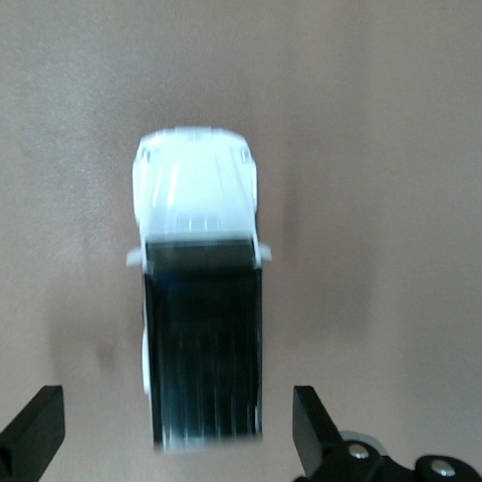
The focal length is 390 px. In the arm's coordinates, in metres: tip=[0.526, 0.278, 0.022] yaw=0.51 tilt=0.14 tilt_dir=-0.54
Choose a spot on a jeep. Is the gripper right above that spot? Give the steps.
Jeep: pixel (199, 281)
Spot straight below the gripper: (179, 392)
Error right in the image: about 0.009 m
Error up in the image: about 0.055 m
Image right, in the arm's axes = (cos(yaw), sin(yaw)) = (cos(0.51), sin(0.51)) = (0.873, 0.488)
Image up, in the arm's axes = (-sin(yaw), cos(yaw)) = (-0.488, 0.873)
Move = error right * image right + error up * image up = 0.009 * (0.873, 0.488) + 0.055 * (-0.488, 0.873) = (-0.019, 0.052) m
Goal = tip + move = (0.526, 0.278) + (-0.019, 0.052) = (0.507, 0.330) m
Distance to move = sqrt((-0.019)^2 + 0.052^2) = 0.055 m
Lined up (within 0.02 m)? 0.055 >= 0.02, so no
